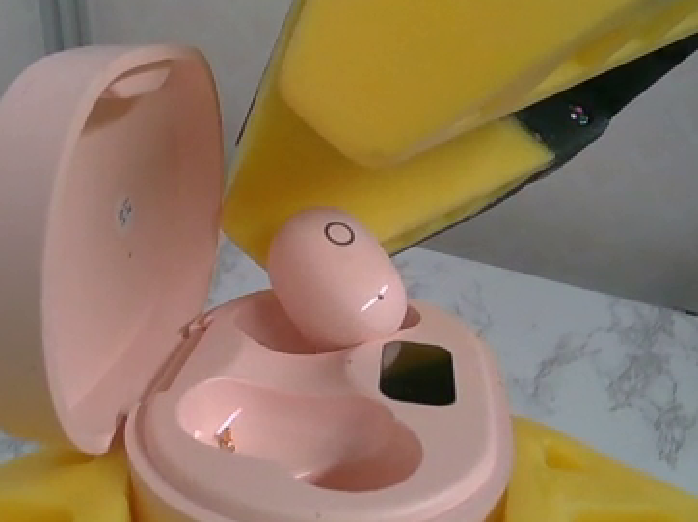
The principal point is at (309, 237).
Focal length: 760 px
Please provide the camera-relative position of the peach earbud as an (x, y, z) triple in m, using the convention x right, y down, z forward. (0.003, 0.005, 0.092)
